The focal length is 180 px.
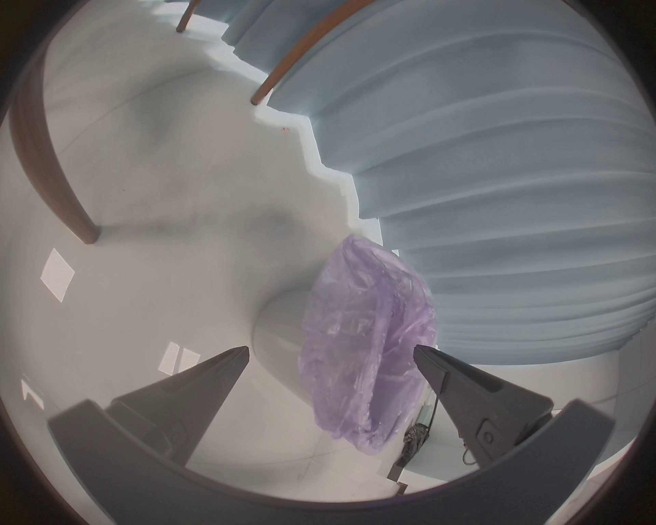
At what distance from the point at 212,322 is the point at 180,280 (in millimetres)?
81

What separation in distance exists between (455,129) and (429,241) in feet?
1.087

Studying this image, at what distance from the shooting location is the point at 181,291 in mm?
210

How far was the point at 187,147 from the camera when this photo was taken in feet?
0.699

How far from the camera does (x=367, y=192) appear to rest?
498 mm

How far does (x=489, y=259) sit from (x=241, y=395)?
82.2 centimetres

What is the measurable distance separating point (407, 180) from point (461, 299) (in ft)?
2.354

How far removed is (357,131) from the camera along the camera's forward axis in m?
0.334

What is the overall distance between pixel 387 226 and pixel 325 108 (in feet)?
1.360

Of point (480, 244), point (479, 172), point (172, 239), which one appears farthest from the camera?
point (480, 244)

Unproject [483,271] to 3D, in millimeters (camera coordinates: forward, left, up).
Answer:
(522, -572, -30)

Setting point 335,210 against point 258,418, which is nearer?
point 258,418

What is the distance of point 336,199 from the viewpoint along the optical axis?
501mm

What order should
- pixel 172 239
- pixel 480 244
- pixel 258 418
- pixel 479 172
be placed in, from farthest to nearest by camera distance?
pixel 480 244
pixel 479 172
pixel 258 418
pixel 172 239

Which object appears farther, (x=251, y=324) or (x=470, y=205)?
(x=470, y=205)

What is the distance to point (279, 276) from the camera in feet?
1.145

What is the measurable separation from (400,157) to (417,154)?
4.7 centimetres

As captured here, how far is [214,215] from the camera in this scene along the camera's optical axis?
0.845 ft

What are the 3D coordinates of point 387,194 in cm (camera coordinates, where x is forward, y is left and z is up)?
(46.1, -16.5, 19.1)

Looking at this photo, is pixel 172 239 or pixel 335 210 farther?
pixel 335 210

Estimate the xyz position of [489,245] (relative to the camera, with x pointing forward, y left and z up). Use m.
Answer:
(0.503, -0.584, 0.066)

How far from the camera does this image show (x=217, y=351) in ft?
0.777

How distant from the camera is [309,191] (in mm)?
424
